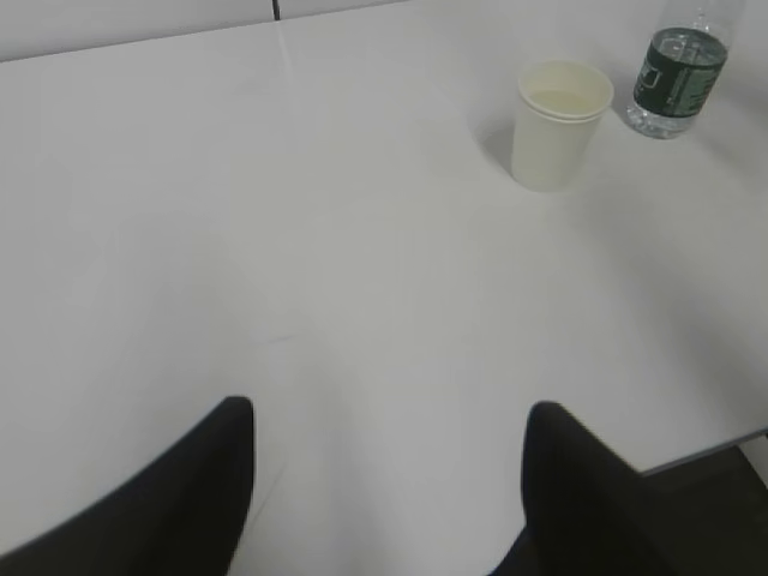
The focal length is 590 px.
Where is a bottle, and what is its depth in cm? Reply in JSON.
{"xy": [687, 57], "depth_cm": 47.7}
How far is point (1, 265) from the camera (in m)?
0.435
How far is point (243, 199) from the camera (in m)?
0.479
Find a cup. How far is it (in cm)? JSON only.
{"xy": [567, 96], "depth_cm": 47.3}
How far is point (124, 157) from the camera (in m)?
0.511
